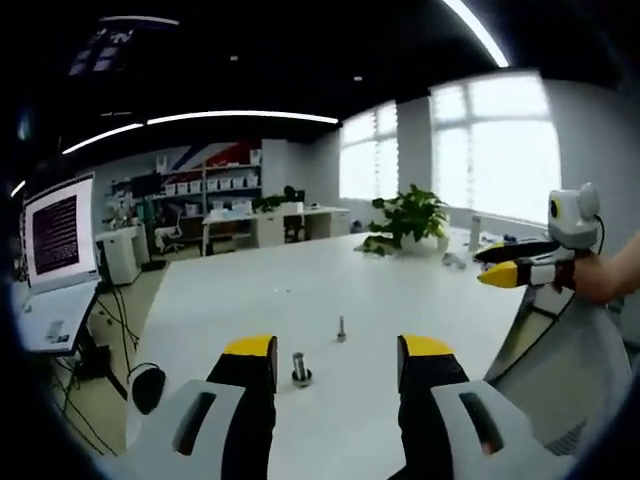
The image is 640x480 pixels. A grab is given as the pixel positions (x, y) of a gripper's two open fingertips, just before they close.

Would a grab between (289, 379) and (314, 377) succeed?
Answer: No

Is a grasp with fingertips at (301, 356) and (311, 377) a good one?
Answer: Yes

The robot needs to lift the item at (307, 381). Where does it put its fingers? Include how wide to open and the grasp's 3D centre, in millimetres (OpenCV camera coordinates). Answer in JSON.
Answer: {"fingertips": [[288, 370], [312, 367]], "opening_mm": 41, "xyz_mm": [-57, 211, 309]}

